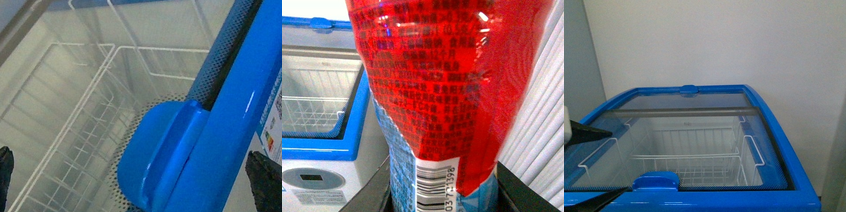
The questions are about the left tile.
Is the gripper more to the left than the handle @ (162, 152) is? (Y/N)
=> Y.
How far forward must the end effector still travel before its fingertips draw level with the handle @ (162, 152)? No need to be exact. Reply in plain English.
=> Depth-wise, along the approach, the handle @ (162, 152) lies in front of the fingers by 6 cm.
